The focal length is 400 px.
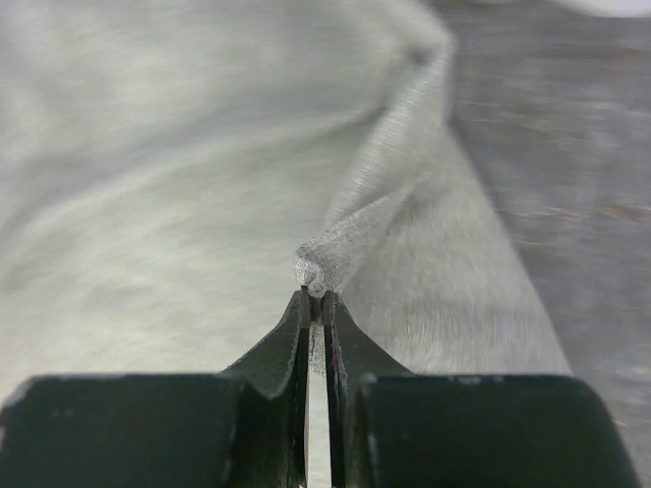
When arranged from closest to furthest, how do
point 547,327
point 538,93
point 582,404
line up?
point 582,404 → point 538,93 → point 547,327

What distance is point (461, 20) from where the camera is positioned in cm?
21.5

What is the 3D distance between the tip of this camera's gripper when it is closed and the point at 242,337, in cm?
11.3

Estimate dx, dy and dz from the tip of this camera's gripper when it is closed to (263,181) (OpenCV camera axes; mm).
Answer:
(-32, -57, 80)

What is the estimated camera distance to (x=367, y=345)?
94 mm

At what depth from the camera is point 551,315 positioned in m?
0.244

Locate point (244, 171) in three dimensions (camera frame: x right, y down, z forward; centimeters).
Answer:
(-4.5, -4.2, 22.8)

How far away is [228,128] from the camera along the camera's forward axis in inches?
8.82

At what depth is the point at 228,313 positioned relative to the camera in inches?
9.55

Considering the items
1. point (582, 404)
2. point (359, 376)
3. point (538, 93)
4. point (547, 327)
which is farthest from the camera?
point (547, 327)

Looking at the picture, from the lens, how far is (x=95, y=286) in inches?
9.41

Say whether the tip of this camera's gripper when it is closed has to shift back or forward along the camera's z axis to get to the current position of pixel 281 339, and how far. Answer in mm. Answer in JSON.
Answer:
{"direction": "back", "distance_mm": 51}

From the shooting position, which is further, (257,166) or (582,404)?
(257,166)

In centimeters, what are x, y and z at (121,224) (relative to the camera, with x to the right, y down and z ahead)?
(-11.9, -1.2, 23.2)

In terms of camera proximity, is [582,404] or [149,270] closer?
[582,404]

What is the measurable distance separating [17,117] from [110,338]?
138 millimetres

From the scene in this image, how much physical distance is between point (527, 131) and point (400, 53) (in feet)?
0.278

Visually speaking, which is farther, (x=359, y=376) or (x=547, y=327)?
(x=547, y=327)

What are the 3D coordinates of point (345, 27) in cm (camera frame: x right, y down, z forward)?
(1.2, -11.8, 21.5)

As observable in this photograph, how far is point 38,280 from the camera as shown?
0.781 feet

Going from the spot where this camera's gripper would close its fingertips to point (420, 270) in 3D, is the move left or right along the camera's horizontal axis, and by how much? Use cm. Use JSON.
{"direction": "right", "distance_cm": 5.9}

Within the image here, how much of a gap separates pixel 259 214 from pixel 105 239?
0.093 m

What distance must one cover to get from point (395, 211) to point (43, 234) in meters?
0.207

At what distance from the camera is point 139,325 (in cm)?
24.3

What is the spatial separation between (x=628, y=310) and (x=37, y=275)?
362mm

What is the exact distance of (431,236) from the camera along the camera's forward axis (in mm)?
232

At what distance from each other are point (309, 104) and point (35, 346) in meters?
0.224
